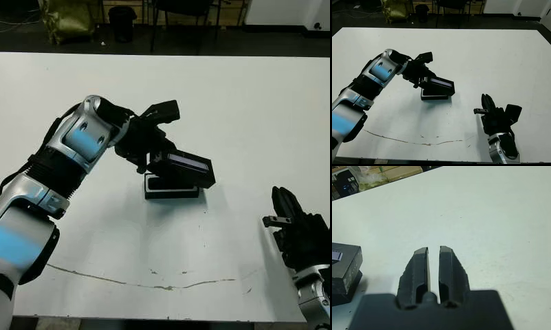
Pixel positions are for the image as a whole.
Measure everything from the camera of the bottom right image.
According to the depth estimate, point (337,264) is 15.5 centimetres from the camera.
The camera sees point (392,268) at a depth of 21.4 centimetres.
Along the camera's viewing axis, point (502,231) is 22.0 centimetres out.
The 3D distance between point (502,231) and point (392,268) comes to 16.2 centimetres.
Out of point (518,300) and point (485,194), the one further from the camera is point (485,194).
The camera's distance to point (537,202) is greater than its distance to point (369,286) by 6.0 centimetres.
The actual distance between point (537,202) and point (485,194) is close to 10.2 centimetres.
